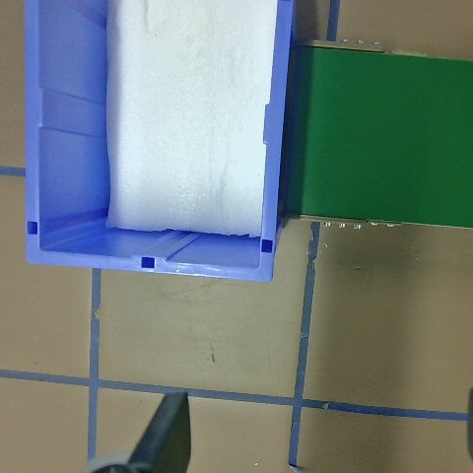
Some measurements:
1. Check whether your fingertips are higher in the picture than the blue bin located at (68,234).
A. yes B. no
B. no
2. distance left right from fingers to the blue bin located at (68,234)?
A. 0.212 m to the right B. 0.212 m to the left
B. 0.212 m to the left
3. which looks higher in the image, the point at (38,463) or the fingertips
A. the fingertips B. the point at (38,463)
A. the fingertips
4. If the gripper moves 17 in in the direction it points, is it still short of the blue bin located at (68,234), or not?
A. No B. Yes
A. No
